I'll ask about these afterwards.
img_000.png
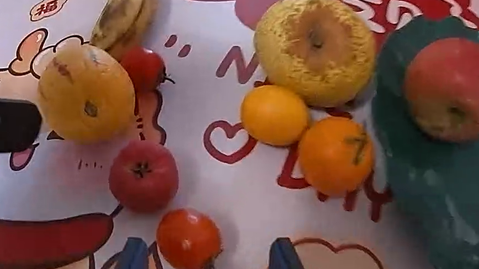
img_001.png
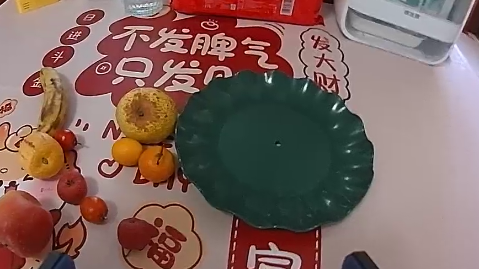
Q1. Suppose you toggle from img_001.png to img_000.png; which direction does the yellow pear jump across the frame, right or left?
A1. right

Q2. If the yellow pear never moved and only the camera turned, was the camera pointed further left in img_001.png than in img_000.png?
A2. no

